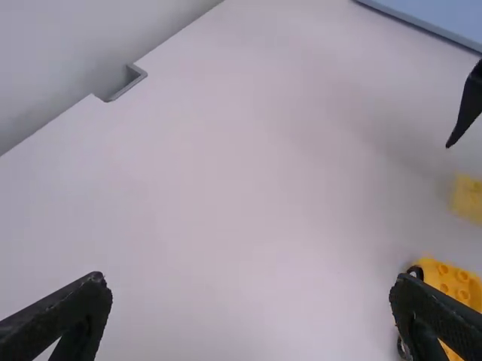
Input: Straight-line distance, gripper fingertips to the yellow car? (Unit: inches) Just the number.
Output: 9.1
